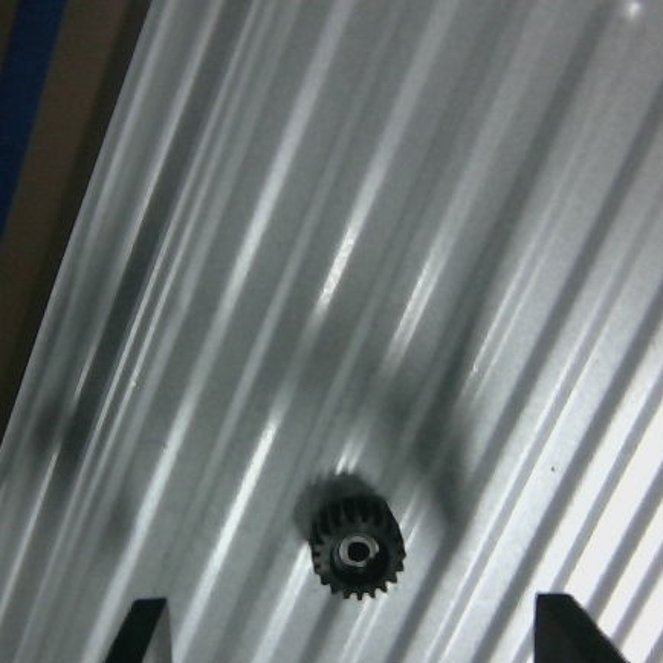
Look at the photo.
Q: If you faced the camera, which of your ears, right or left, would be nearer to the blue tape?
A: right
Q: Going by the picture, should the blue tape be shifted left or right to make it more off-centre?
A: left
